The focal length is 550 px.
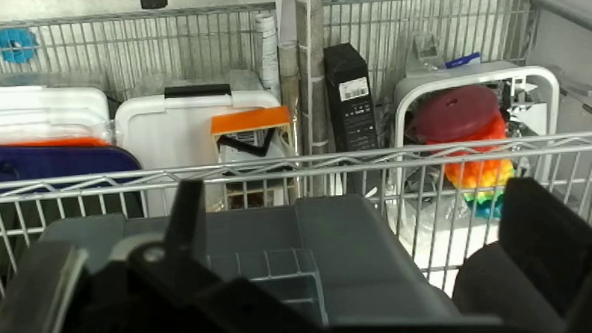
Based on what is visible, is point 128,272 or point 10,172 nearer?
point 128,272

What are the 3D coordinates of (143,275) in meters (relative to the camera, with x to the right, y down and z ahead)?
(-0.030, 0.021, 0.107)

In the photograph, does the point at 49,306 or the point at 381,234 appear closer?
the point at 49,306

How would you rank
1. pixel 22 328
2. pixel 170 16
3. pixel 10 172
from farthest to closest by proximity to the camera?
pixel 170 16, pixel 10 172, pixel 22 328

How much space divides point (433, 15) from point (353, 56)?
0.758 ft

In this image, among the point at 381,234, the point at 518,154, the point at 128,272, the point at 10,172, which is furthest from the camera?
the point at 10,172

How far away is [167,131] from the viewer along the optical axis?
0.93 meters

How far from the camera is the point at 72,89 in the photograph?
2.947 ft

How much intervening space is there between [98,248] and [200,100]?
47.1cm

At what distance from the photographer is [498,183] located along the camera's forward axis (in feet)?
3.27

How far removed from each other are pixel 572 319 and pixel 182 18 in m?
1.07

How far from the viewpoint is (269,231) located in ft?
1.67

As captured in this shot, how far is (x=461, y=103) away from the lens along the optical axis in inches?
40.24

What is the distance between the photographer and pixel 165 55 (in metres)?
1.10

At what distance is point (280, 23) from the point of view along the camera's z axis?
104.3cm

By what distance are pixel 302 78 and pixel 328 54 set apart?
67mm

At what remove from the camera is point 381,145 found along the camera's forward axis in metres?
1.14

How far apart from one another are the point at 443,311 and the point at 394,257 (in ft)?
0.25

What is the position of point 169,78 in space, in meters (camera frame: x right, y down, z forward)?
(-0.267, -0.185, 1.133)

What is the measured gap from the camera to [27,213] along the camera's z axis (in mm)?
567

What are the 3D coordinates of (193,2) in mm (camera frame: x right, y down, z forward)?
(-207, -331, 1080)

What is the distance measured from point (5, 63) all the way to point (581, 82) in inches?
44.29

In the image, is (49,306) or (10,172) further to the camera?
(10,172)
